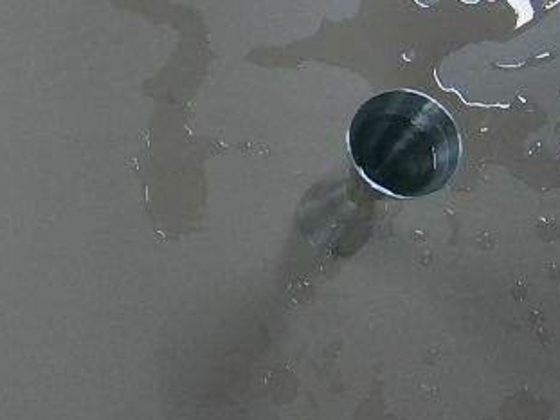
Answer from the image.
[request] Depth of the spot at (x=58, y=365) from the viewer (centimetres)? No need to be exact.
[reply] 41 cm
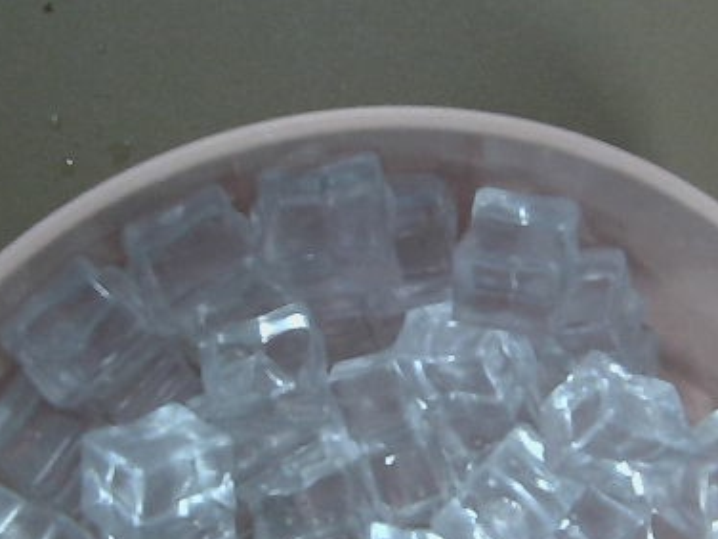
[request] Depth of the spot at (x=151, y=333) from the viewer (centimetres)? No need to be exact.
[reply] 17 cm
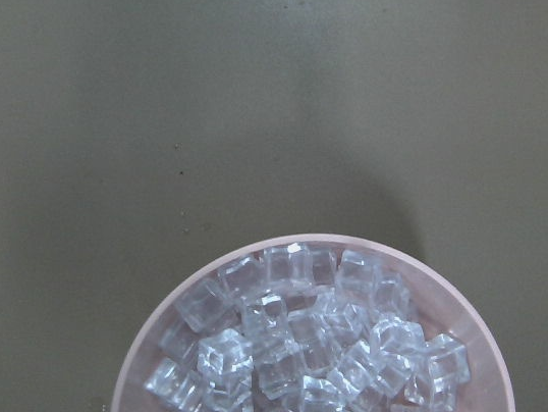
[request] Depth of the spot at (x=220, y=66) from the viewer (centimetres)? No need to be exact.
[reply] 31 cm
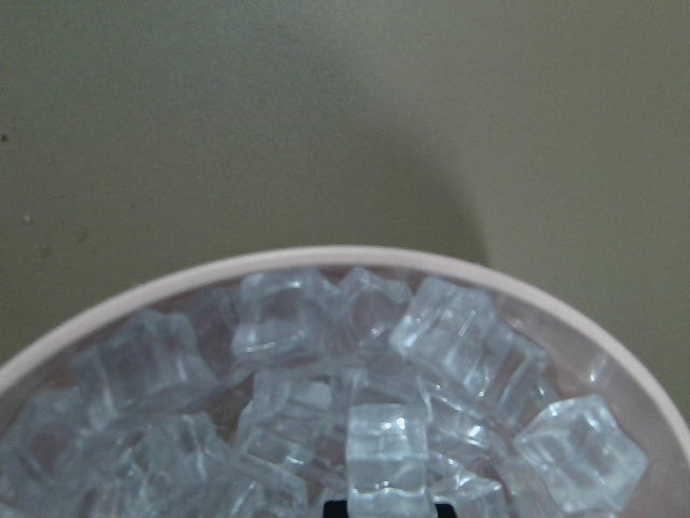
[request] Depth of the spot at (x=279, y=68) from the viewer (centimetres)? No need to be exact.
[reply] 18 cm
